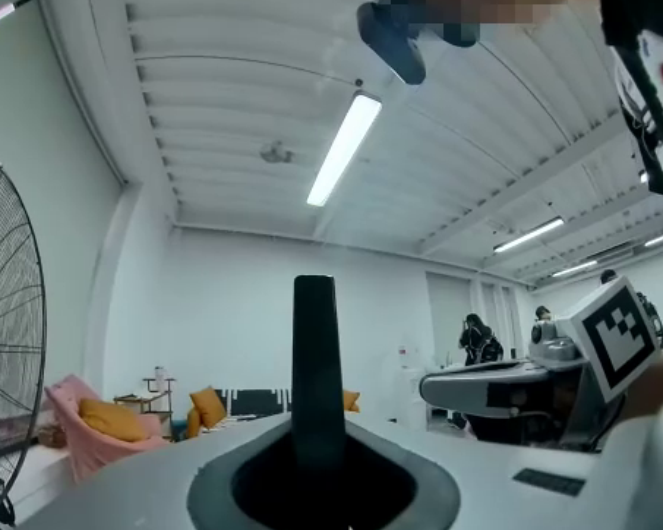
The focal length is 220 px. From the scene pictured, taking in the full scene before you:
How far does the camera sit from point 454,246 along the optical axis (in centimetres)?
394.1

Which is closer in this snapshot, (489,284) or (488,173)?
(488,173)

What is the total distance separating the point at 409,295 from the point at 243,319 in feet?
8.651

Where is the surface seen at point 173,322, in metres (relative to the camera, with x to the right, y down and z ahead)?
(-1.886, 0.636, 2.203)

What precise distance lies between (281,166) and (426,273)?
311.9 cm

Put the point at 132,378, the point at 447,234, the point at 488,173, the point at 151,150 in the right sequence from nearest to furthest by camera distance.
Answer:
1. the point at 132,378
2. the point at 151,150
3. the point at 488,173
4. the point at 447,234

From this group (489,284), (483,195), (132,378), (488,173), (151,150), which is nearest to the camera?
(132,378)

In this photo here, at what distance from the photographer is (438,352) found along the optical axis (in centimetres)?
340.4

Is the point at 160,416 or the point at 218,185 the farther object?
the point at 218,185

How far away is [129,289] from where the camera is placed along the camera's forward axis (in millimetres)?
1543

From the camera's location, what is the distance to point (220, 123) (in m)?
1.685

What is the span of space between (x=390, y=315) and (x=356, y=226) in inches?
57.69

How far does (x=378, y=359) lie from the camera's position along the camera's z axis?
2.957 m

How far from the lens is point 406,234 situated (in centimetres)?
362.4

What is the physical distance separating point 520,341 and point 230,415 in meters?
6.453

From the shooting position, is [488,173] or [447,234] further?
[447,234]

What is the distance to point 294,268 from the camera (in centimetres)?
306.8

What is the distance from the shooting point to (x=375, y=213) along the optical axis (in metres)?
3.066

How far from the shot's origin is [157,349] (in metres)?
2.004

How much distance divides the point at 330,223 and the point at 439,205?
5.071 feet

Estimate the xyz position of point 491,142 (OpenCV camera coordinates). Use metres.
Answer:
(1.536, -1.234, 1.833)

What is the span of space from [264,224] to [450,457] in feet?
10.433

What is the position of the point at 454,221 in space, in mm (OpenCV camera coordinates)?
(1846, -692, 3167)
